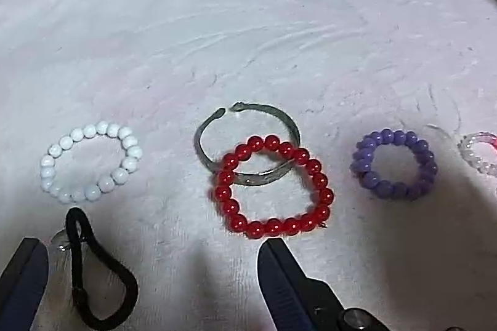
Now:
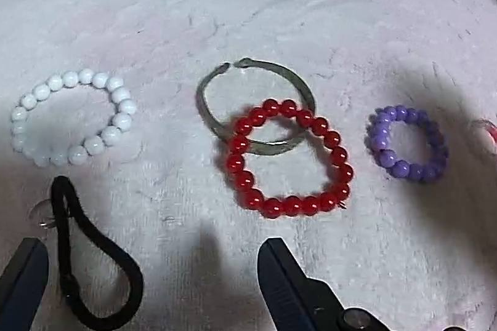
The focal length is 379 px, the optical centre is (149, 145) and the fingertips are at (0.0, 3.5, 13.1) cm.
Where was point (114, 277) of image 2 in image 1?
[116, 288]
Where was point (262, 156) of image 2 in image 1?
[250, 186]
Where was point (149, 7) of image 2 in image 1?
[157, 65]
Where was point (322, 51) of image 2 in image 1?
[313, 89]
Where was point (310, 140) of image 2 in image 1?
[295, 169]
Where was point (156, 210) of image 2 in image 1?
[155, 235]
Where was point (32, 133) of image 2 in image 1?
[57, 177]
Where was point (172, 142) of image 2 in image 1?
[172, 179]
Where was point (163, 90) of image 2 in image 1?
[166, 136]
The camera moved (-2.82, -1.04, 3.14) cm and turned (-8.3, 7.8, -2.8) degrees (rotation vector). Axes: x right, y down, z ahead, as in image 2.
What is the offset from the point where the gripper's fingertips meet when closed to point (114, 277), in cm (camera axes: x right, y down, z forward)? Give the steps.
Same point in image 1: (116, 288)
Lens distortion: small
With the camera's turn undone = (116, 288) rotated by (8.3, -7.8, 2.8) degrees = (60, 228)
Disparity in x = 60 - 114 = -54 px
Pixels from centre = 60 - 149 = -89 px
Depth = (focal length × move right - pixels from centre × move ahead) / disparity = (379 × (-2.82) - (-89) × 3.14) / (-54) = (-1068.78 - (-279.46)) / (-54) = -789.32 / (-54) = 14.6 cm
Right of the camera ≈ -1.4 cm
Down from the camera ≈ 5.3 cm
Offset = (right, down, depth) - fingertips = (-1.4, 5.3, 14.6) - (0.0, 3.5, 13.1) = (-1.4, 1.8, 1.5) cm
Would closing now pinch that exact spot? no
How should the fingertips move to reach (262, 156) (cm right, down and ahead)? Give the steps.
Same point in image 1: (250, 186)
Lens distortion: small
With the camera's turn undone = (250, 186) rotated by (8.3, -7.8, 2.8) degrees = (195, 134)
Disparity in x = 195 - 262 = -67 px
Pixels from centre = 195 - 149 = 46 px
Depth = (focal length × move right - pixels from centre × move ahead) / disparity = (379 × (-2.82) - 46 × 3.14) / (-67) = (-1068.78 - 144.44) / (-67) = -1213.22 / (-67) = 18.1 cm
Right of the camera ≈ 5.6 cm
Down from the camera ≈ 0.5 cm
Offset = (right, down, depth) - fingertips = (5.6, 0.5, 18.1) - (0.0, 3.5, 13.1) = (5.6, -3.0, 5.0) cm
Would closing now pinch that exact spot? no
